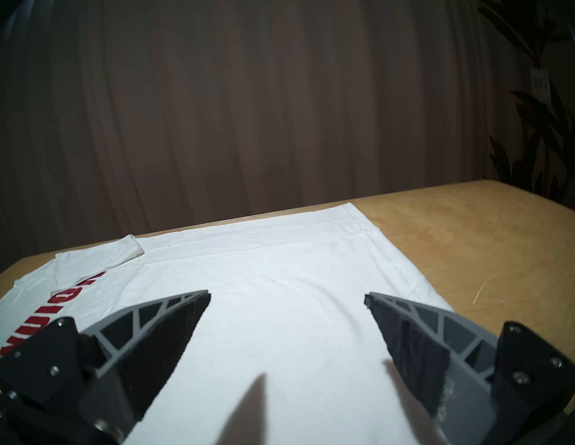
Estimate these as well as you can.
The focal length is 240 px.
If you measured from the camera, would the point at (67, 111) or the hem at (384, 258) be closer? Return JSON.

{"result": "hem at (384, 258)"}

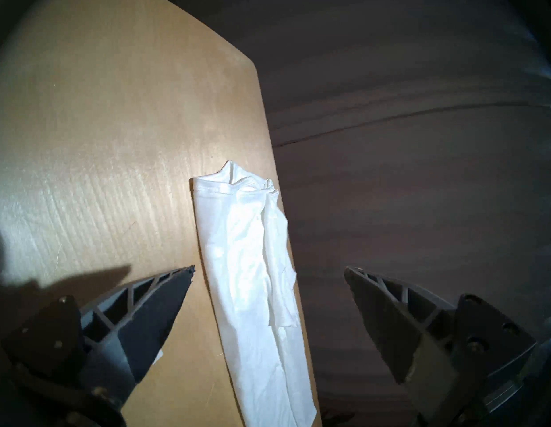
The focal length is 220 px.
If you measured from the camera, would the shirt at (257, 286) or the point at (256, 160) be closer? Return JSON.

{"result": "shirt at (257, 286)"}

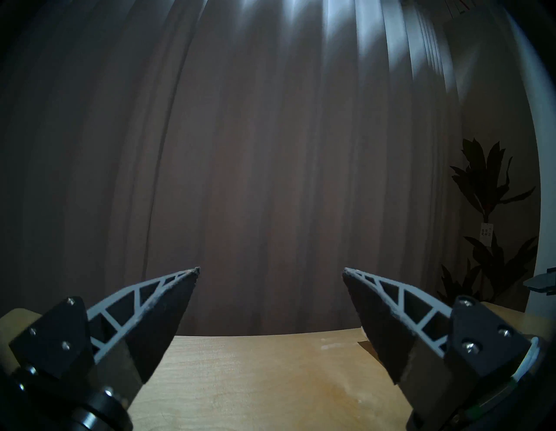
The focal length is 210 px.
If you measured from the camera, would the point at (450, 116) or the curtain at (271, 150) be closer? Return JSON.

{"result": "curtain at (271, 150)"}

